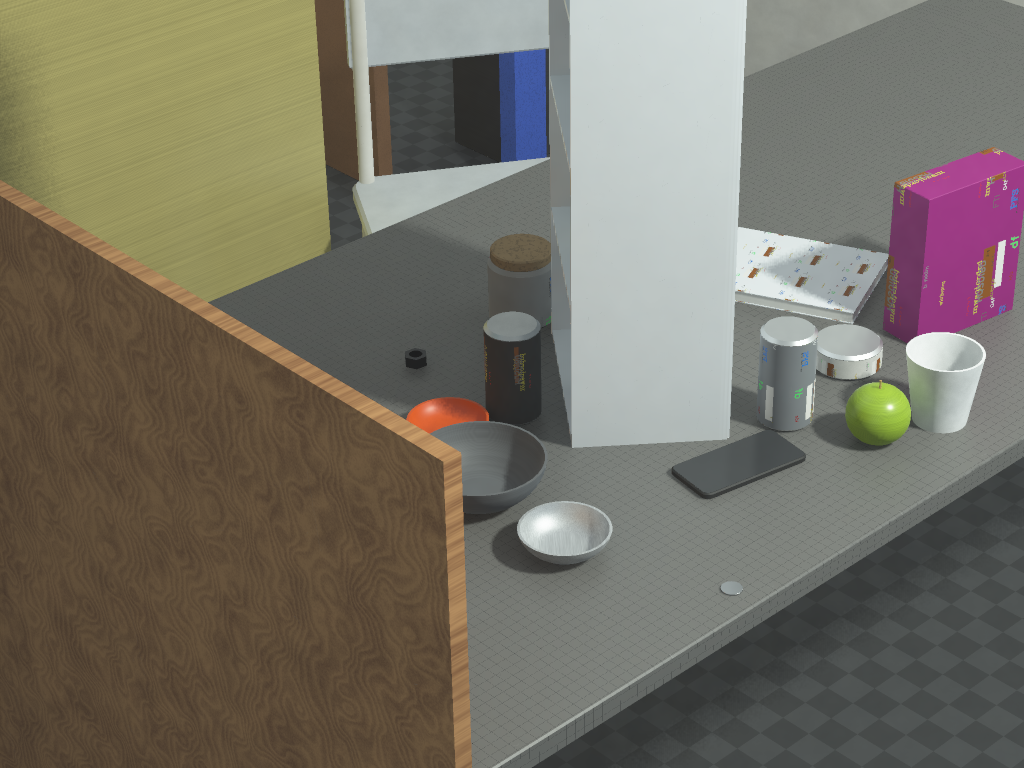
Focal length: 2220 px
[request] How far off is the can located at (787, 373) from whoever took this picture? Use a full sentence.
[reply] The camera sees the can located at (787, 373) at a depth of 8.3 feet.
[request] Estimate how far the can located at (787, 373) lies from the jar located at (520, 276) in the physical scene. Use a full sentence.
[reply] The jar located at (520, 276) and the can located at (787, 373) sit about 1.3 feet from each other.
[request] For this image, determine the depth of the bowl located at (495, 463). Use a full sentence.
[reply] The bowl located at (495, 463) sits 8.2 feet from the camera.
